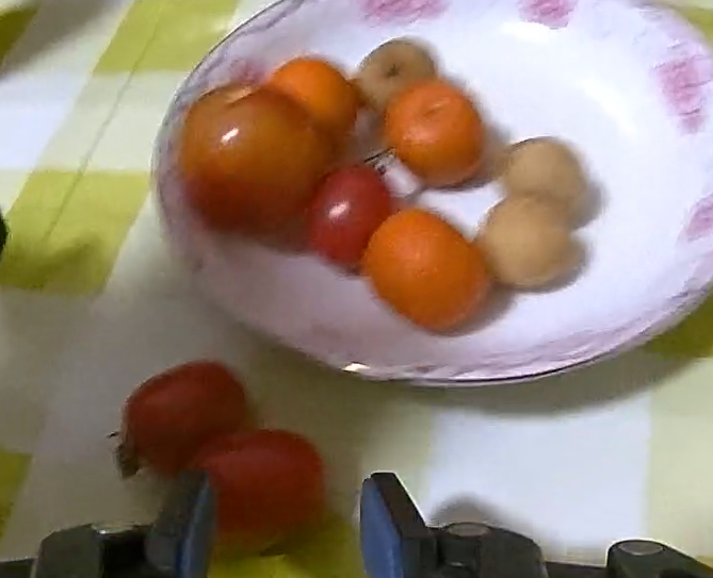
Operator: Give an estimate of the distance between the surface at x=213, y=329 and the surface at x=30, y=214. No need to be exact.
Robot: roughly 9cm
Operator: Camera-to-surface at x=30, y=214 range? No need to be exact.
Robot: Looks like 27cm.
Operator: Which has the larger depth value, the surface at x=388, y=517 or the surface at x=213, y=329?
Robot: The surface at x=213, y=329 sits farther back.
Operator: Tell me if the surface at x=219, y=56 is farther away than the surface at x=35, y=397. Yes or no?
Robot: Yes
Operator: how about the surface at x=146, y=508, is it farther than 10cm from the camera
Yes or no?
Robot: Yes
